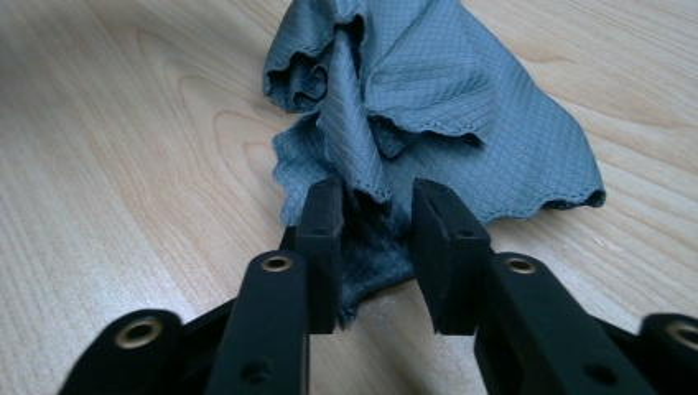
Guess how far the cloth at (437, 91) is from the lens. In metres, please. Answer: It's about 0.113 metres away.
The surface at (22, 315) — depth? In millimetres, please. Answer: Somewhere near 104 millimetres.
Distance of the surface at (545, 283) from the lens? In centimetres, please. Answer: I'd estimate 6.0 centimetres.
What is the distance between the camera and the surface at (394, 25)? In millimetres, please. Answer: 121 millimetres from the camera.
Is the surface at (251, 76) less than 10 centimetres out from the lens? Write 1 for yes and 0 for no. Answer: 0
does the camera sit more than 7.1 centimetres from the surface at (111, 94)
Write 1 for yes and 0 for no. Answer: 1
